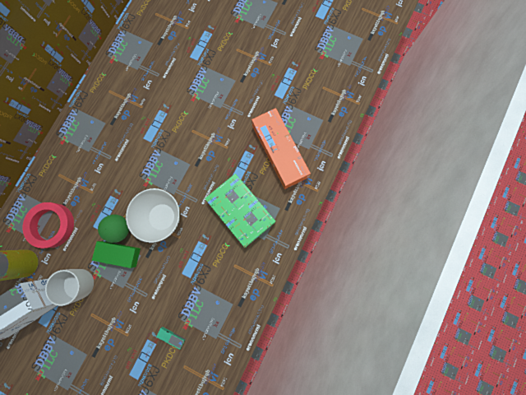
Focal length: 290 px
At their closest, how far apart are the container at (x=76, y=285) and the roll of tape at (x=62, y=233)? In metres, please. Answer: 0.07 m
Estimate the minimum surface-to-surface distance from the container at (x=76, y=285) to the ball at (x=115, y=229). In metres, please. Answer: 0.09 m
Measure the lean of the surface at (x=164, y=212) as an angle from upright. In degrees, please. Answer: 90 degrees
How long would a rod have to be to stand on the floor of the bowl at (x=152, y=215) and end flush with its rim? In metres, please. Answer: 0.06 m
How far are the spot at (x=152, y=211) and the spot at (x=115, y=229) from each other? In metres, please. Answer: 0.10 m
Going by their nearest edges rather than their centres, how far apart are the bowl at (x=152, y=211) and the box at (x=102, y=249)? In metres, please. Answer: 0.03 m
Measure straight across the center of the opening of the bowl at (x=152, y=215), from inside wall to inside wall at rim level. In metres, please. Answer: 0.12 m
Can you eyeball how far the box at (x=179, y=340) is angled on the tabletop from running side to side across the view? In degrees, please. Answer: 25 degrees
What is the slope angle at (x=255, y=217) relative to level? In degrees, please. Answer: 0 degrees
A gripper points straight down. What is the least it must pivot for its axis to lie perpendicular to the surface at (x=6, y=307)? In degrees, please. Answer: 0 degrees
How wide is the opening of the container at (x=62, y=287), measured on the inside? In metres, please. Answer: 0.07 m
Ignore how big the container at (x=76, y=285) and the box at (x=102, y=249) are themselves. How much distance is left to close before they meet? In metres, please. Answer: 0.03 m
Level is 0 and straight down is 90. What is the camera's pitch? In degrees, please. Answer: 81 degrees
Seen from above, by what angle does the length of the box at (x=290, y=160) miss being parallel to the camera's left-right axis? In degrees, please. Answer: 64 degrees
